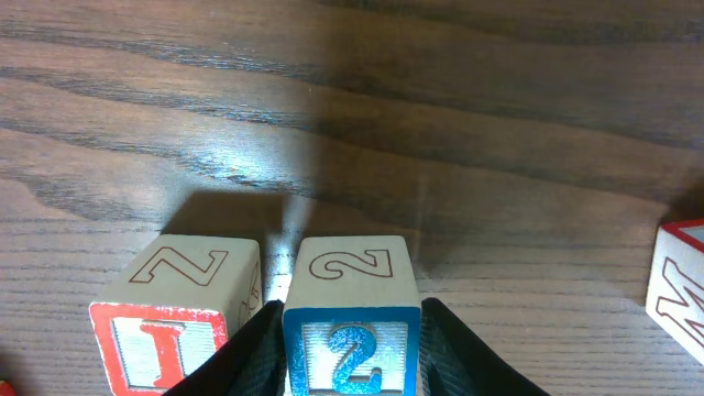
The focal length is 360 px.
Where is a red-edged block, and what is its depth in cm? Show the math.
Pixel: (675, 287)
Edges: (674, 223), (674, 338)
Span in pixels = 338 - 223 = 115 px
True span ~ 3.2 cm
Distance from the camera = focal length * true span / span in pixels = 360 * 3.2 / 115 = 10.0 cm
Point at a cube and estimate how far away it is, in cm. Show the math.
Pixel: (353, 300)
Edges: (283, 316), (420, 315)
Span in pixels = sqrt((420 - 283)**2 + (316 - 315)**2) = 137 px
True span ~ 3.0 cm
Distance from the camera = focal length * true span / span in pixels = 360 * 3.0 / 137 = 7.9 cm
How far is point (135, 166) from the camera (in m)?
0.095
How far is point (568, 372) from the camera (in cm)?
12.2
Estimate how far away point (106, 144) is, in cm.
9.3
